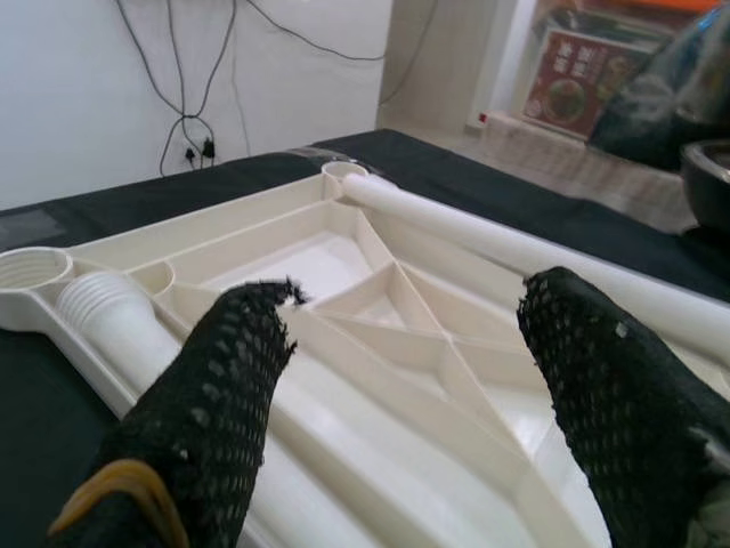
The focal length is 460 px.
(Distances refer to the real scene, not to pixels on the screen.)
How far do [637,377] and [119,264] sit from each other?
33.6 centimetres

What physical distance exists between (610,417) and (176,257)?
316 millimetres

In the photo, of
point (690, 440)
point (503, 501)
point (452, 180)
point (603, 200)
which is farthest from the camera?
point (603, 200)

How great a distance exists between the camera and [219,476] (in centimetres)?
6.5

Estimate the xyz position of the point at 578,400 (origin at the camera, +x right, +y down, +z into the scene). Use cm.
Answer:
(3.6, 2.3, 7.7)

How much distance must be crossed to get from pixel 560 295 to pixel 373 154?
0.665 meters

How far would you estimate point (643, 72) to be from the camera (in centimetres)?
85.0

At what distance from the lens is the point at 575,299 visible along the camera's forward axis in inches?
3.25

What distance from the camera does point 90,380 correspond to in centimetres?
25.7

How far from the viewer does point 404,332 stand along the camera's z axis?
0.291m

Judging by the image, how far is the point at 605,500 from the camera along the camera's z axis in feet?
0.232

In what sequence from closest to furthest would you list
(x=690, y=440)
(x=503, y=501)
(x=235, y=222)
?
(x=690, y=440) → (x=503, y=501) → (x=235, y=222)

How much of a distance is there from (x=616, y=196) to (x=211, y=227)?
0.820 metres

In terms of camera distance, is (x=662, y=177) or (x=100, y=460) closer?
(x=100, y=460)

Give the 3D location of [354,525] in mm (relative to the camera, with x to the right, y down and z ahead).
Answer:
(-5, 116, 204)

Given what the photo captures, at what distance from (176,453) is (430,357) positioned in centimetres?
24.1

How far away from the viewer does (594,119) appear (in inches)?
35.78

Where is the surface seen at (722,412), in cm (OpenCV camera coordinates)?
(4.5, 1.8, 5.8)

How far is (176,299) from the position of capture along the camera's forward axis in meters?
0.314

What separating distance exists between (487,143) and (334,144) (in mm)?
430

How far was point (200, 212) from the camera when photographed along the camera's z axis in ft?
1.177

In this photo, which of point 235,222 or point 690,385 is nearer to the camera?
point 690,385

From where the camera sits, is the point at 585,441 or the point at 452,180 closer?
the point at 585,441
